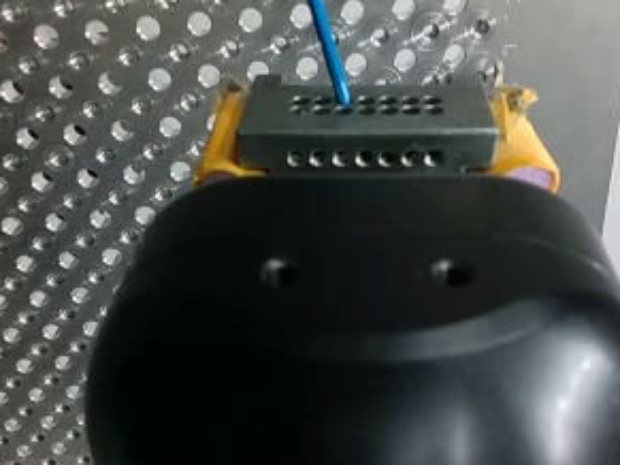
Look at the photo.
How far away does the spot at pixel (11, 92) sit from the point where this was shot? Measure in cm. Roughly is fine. Approximately 26 centimeters.
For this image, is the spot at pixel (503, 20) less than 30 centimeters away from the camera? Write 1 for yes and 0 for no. 1
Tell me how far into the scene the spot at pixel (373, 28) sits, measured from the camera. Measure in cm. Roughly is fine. 25 centimeters, roughly.
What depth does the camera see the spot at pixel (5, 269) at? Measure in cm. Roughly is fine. 29 centimeters or so.
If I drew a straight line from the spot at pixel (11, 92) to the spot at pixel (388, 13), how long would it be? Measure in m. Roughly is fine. 0.15 meters
